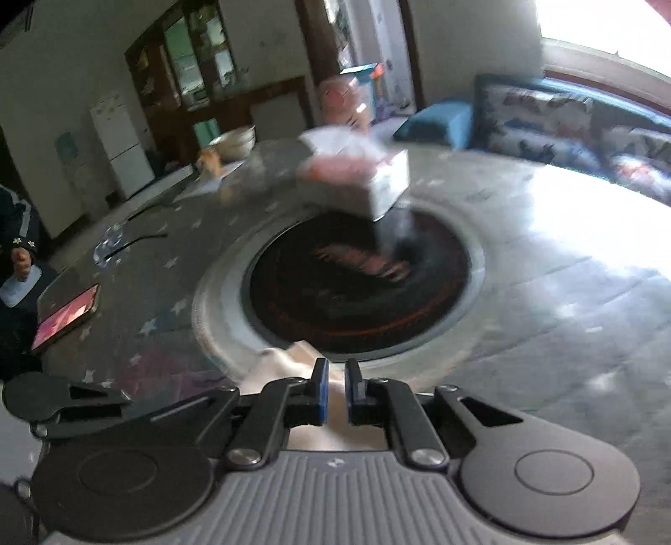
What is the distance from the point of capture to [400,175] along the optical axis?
1.186 feet

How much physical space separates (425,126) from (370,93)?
2.263 meters

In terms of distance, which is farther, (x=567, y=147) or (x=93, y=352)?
(x=567, y=147)

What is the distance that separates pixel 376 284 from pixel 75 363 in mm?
351

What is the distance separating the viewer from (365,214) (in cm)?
35.5

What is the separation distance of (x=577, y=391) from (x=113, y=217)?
13.519 ft

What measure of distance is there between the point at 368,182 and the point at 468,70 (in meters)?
1.688

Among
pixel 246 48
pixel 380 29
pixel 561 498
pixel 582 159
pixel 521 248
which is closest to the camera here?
pixel 561 498

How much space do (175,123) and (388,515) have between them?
4277 mm

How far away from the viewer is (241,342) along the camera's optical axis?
0.252m

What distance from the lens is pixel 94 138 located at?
2723mm

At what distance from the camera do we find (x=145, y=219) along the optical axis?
521 millimetres

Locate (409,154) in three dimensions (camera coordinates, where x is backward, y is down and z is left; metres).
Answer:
(-0.489, -0.235, -0.126)

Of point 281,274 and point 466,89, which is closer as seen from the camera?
point 281,274

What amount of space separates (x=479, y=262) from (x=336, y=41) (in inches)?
96.46

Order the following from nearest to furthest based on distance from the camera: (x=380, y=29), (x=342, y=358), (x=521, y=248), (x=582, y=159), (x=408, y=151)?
(x=342, y=358) < (x=521, y=248) < (x=408, y=151) < (x=582, y=159) < (x=380, y=29)

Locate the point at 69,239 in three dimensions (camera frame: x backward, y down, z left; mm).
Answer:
(-3030, -718, 3595)

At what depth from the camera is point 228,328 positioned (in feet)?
0.875

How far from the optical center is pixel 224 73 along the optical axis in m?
2.226

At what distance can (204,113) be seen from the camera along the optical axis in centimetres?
200.4

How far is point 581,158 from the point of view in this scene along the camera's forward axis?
1.002 meters

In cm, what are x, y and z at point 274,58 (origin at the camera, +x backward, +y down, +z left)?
(-185.9, -178.5, 46.4)

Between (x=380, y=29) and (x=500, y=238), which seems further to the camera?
(x=380, y=29)
